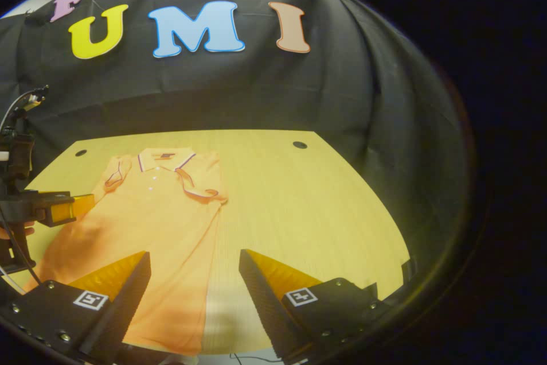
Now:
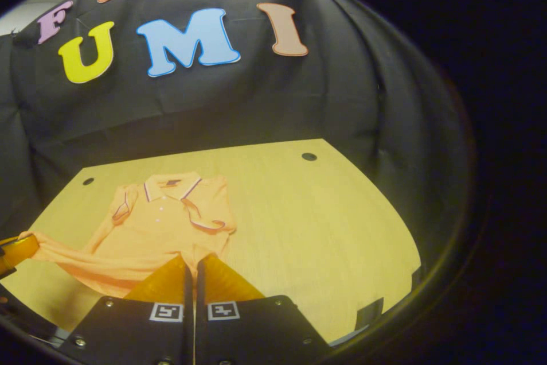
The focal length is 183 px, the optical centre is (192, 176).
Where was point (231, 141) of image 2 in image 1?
[226, 124]
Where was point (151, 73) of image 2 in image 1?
[156, 54]
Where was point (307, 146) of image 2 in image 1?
[298, 135]
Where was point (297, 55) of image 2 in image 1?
[299, 52]
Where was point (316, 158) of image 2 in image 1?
[306, 146]
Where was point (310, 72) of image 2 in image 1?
[310, 68]
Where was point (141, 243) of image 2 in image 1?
[133, 210]
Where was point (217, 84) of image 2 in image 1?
[219, 69]
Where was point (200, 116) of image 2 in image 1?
[199, 97]
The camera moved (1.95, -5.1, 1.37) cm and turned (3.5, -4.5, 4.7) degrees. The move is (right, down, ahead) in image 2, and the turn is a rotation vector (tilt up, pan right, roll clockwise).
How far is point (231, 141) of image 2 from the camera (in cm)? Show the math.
Match in image 1: (226, 124)
Lens distortion: too large to triangulate
Depth by eye ≈ 68.8 cm
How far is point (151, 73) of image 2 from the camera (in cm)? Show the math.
Match in image 1: (156, 54)
Lens distortion: too large to triangulate
Depth by eye ≈ 56.1 cm
